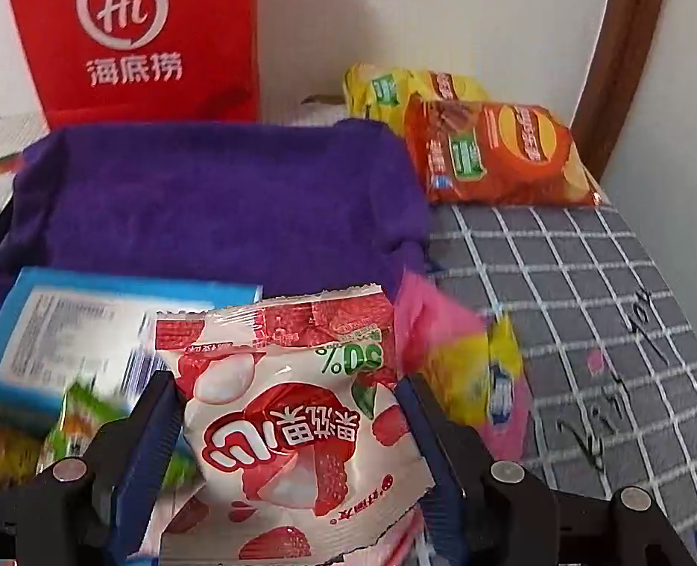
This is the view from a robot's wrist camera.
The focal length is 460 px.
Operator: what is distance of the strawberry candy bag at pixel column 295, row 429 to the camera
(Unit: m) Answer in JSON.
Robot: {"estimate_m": 0.102}
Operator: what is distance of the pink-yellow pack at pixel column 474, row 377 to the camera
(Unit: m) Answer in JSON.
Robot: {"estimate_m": 0.216}
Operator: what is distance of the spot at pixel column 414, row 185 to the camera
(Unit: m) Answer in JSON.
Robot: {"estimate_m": 0.354}
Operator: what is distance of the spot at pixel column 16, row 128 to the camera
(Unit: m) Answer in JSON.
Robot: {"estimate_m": 0.433}
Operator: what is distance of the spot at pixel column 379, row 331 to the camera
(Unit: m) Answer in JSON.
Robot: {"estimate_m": 0.117}
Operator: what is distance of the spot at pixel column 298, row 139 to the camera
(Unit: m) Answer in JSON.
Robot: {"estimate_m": 0.396}
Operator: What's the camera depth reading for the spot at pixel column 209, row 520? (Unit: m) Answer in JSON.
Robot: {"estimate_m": 0.091}
